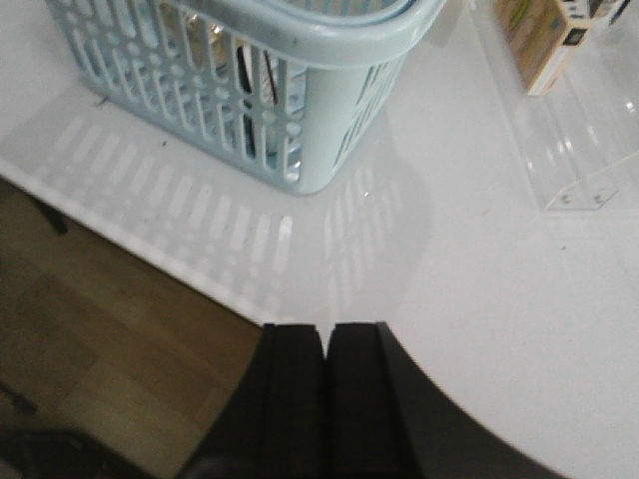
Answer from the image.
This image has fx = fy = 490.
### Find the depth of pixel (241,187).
0.421 m

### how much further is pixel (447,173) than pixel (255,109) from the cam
0.117 m

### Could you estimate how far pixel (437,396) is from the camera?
0.082 m

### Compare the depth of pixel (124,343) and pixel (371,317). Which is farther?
pixel (124,343)

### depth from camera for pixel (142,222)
0.393 m

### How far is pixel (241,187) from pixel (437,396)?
0.355 m

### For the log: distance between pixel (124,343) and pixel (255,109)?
0.917 m

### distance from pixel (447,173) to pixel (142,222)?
0.272 m

